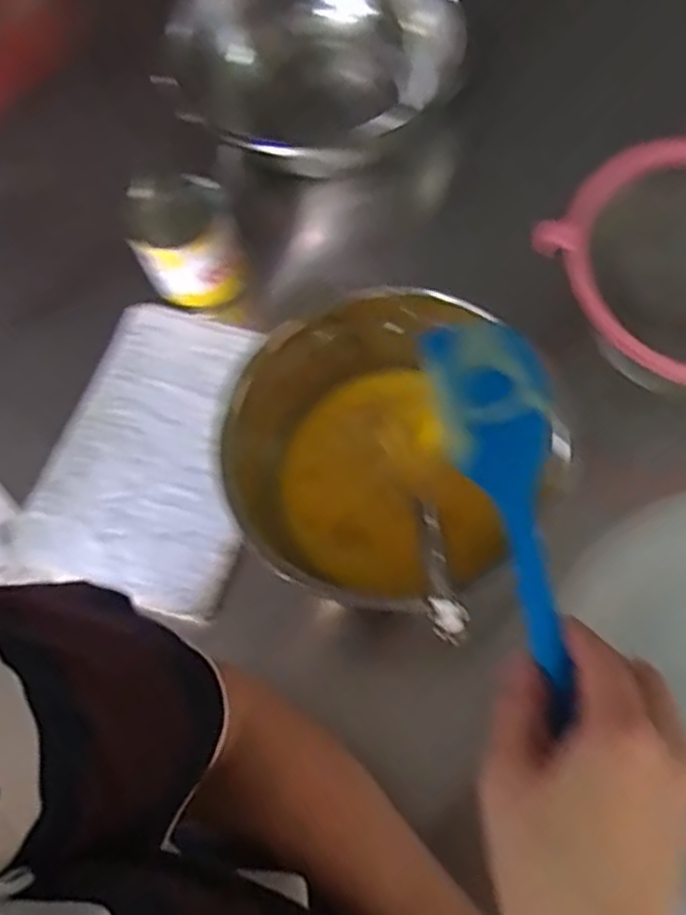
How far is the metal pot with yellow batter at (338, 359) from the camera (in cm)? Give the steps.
Opposite edges: (422, 288), (342, 604)
True size ≈ 22.0 cm
Size in pixels = √((422 − 342)² + (604 − 288)²) = 326 px
Focal length ≈ 750 px
Depth = focal length × true size / size in pixels = 750 × 22.0 / 326 = 50.6 cm
